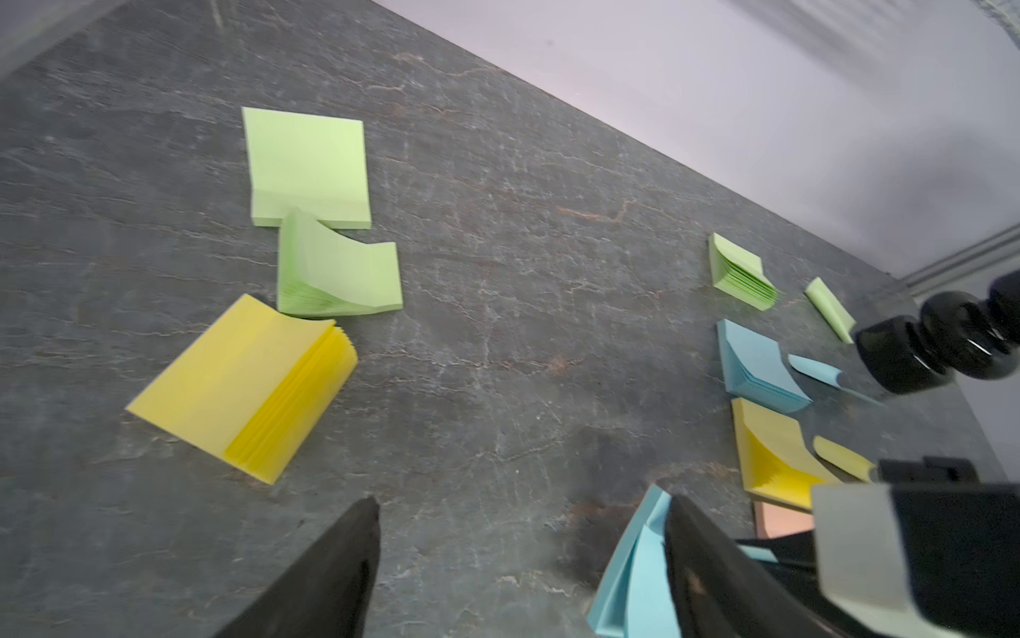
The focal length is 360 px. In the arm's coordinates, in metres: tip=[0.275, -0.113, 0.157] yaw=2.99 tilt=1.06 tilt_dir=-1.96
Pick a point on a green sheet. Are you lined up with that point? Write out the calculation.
Green sheet: pixel (306, 151)
Where the gripper would land if lowered vertically: (418, 533)
Offset right in the picture: about -0.119 m
Offset up in the picture: about 0.233 m
Picture right, in the arm's axes = (cos(yaw), sin(yaw)) = (cos(2.99), sin(2.99)) = (-0.989, 0.151)
Picture up, in the arm's axes = (-sin(yaw), cos(yaw)) = (-0.151, -0.989)
Move = offset right * picture right + offset up * picture up = -0.119 * (-0.989, 0.151) + 0.233 * (-0.151, -0.989) = (0.083, -0.248) m
Goal = tip + move = (0.275, -0.113) + (0.083, -0.248) = (0.358, -0.361) m
Distance to move = sqrt(0.083^2 + (-0.248)^2) = 0.262 m
Lined up (within 0.02 m)? 0.262 >= 0.02, so no
